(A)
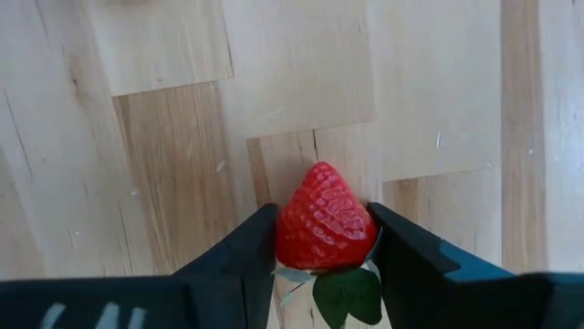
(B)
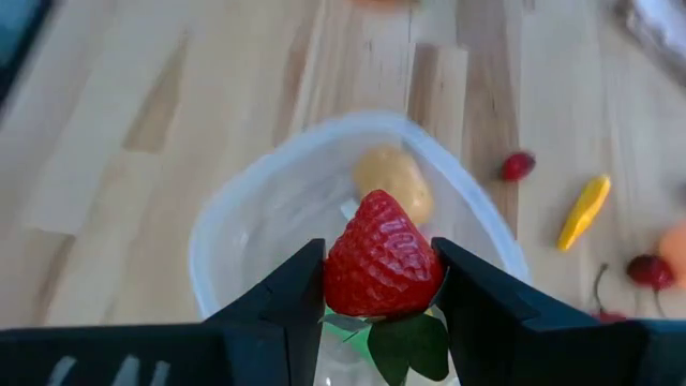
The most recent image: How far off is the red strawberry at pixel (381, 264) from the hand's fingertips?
approx. 2.2 centimeters
